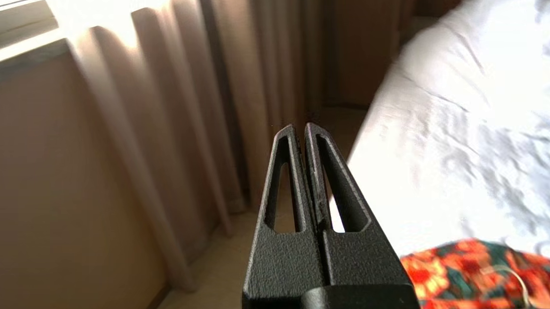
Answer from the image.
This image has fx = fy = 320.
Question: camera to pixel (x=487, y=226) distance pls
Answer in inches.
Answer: Close to 31.5 inches.

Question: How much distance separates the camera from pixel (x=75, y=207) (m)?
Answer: It's roughly 0.944 meters from the lens.

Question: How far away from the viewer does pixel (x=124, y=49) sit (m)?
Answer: Approximately 0.804 meters.

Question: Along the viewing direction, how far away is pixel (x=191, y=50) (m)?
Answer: It's roughly 0.923 meters from the lens.

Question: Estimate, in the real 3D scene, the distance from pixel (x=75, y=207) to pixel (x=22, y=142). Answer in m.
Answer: About 0.250 meters apart.

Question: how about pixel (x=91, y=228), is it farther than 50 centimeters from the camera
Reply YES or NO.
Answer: YES

